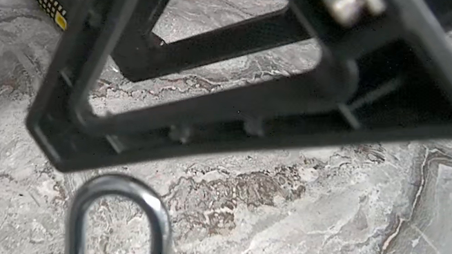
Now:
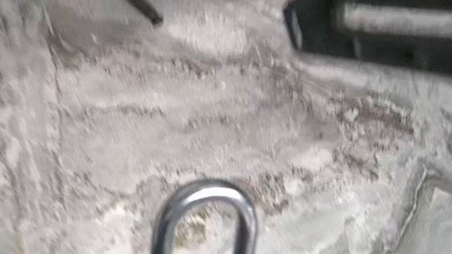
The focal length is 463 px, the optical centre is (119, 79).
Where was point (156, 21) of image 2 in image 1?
hidden
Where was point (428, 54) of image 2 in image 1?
moved
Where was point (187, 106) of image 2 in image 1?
hidden
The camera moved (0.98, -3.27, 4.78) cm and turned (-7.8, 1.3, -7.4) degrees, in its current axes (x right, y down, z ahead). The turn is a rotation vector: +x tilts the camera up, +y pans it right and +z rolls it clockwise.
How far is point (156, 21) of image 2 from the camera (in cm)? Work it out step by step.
Match in image 1: hidden, so can't triangulate
Depth by eye ≈ 34.9 cm
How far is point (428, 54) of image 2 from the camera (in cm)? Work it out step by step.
Match in image 1: it moved, so can't triangulate
Depth by eye ≈ 11.4 cm
